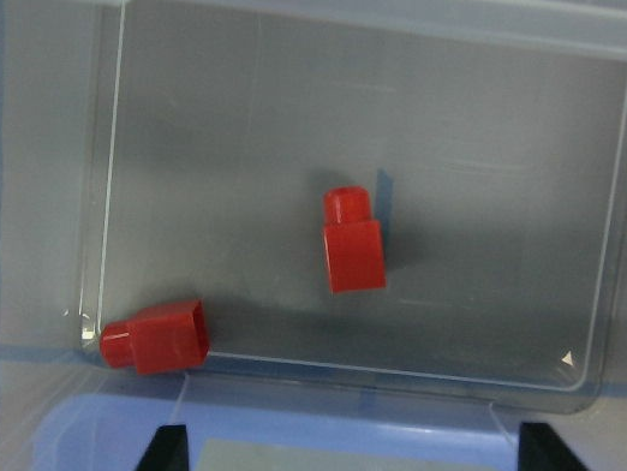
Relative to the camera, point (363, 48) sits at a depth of 32.9 cm.
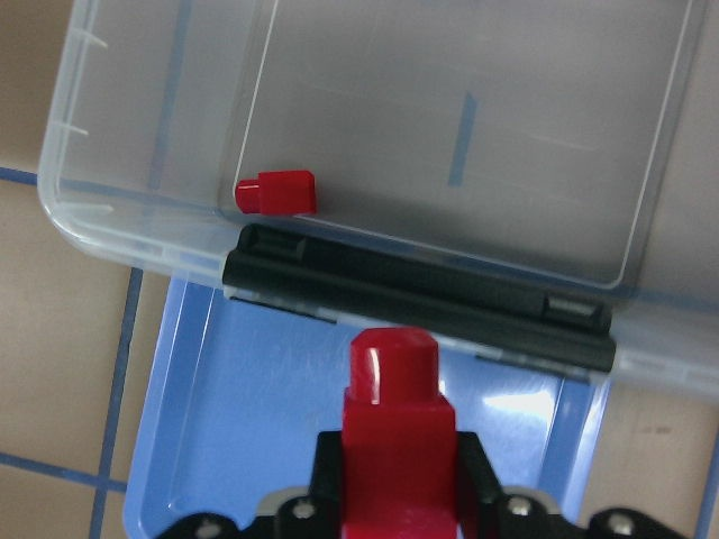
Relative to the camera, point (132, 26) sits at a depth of 28.1 cm.
